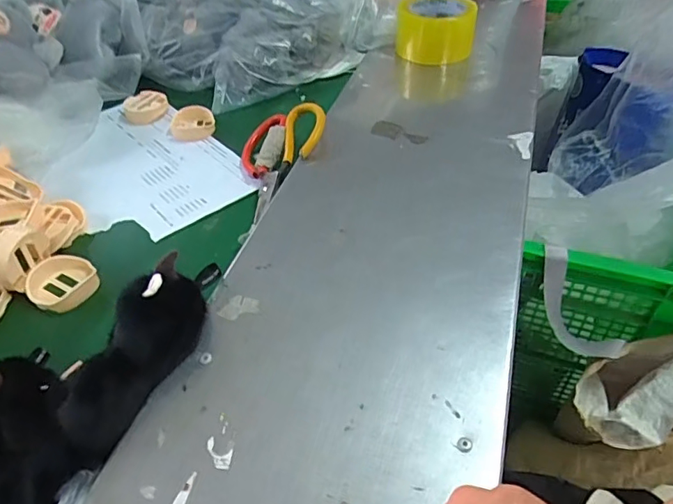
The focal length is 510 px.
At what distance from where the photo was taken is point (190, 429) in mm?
341

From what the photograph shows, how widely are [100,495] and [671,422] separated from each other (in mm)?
644

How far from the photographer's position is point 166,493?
0.313 meters

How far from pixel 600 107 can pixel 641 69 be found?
0.270 ft

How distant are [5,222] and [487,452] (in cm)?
48.6

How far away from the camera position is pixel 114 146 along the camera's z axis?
635 millimetres

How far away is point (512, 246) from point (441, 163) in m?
0.128

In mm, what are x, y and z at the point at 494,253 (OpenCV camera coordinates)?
(139, 2, 452)

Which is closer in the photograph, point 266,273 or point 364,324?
point 364,324

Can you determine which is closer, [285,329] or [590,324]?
[285,329]

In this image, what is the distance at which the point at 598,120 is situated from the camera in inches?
34.78

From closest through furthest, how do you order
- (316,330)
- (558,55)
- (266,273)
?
(316,330), (266,273), (558,55)

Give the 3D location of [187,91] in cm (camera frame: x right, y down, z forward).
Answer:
(-21.3, -22.9, 73.4)

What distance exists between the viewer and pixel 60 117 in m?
0.633

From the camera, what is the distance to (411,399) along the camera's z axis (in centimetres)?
35.1

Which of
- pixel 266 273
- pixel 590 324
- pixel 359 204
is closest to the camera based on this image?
pixel 266 273

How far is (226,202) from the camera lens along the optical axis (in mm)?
544

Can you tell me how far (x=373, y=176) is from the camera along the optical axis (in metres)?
0.528

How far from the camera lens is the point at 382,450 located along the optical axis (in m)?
0.326

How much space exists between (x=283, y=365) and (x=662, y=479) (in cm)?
58.2

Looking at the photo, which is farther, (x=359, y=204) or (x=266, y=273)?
(x=359, y=204)

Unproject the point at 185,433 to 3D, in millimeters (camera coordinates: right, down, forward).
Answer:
(-100, 120, 340)

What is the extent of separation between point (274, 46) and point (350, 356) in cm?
48.4
